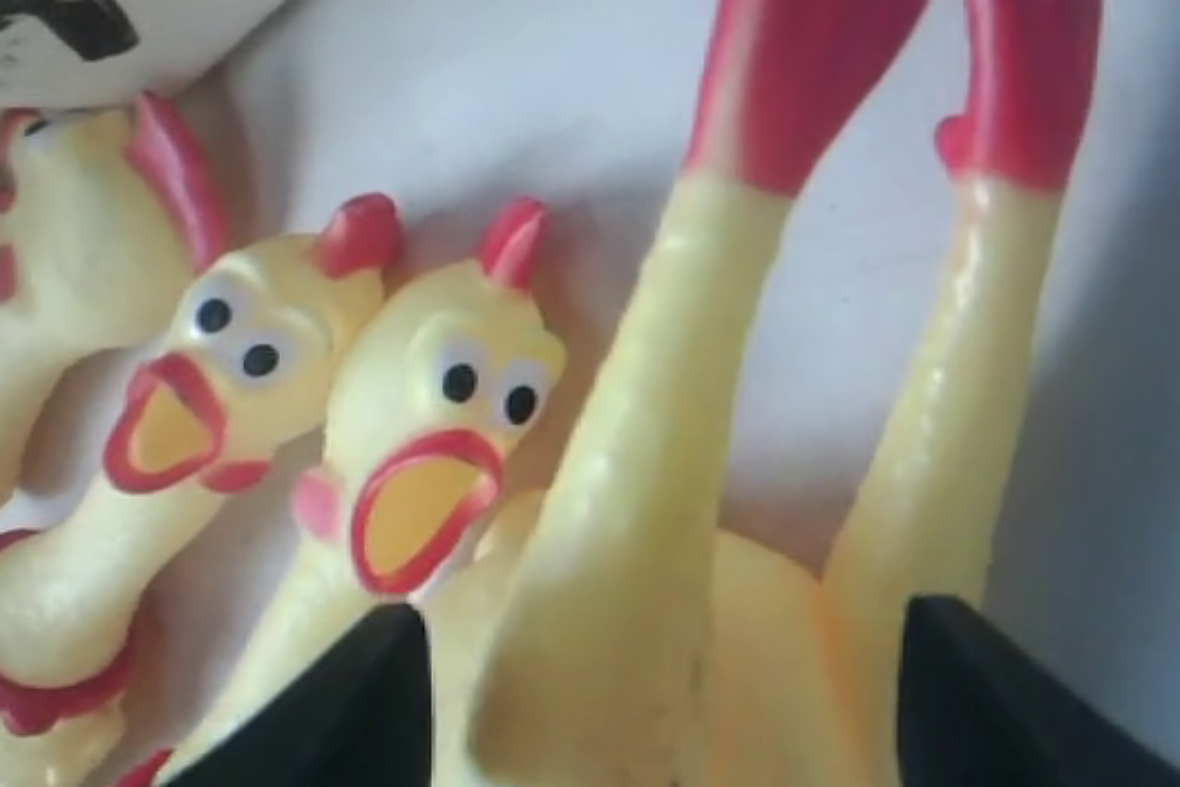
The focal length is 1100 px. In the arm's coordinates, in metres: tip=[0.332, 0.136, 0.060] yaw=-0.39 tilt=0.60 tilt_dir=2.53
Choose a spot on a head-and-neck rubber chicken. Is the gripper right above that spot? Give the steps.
Head-and-neck rubber chicken: pixel (238, 376)
Where the gripper would land: (672, 669)
Gap right in the picture ≈ -0.113 m
Gap up in the picture ≈ 0.012 m
Picture right, in the arm's axes = (cos(yaw), sin(yaw)) = (cos(-0.39), sin(-0.39)) = (0.925, -0.380)
Picture up, in the arm's axes = (-sin(yaw), cos(yaw)) = (0.380, 0.925)
Move = gap right × picture right + gap up × picture up = -0.113 × (0.925, -0.380) + 0.012 × (0.380, 0.925) = (-0.100, 0.054) m
New position = tip + move = (0.332, 0.136) + (-0.100, 0.054) = (0.232, 0.190) m
Distance to move = √((-0.100)² + 0.054²) = 0.114 m
Lined up (within 0.02 m)? 0.114 ≥ 0.02, so no
